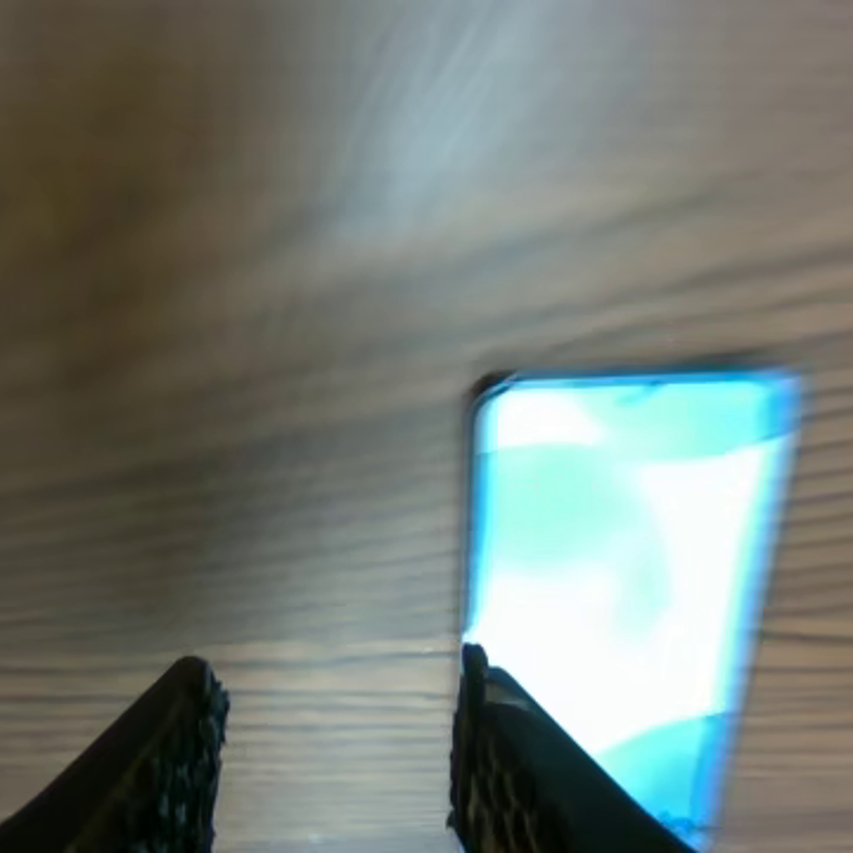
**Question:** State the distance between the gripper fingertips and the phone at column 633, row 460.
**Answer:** Approximately 127 millimeters.

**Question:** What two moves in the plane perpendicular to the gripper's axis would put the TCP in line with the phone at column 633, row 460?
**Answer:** 73 millimeters to the right; 21 millimeters down.

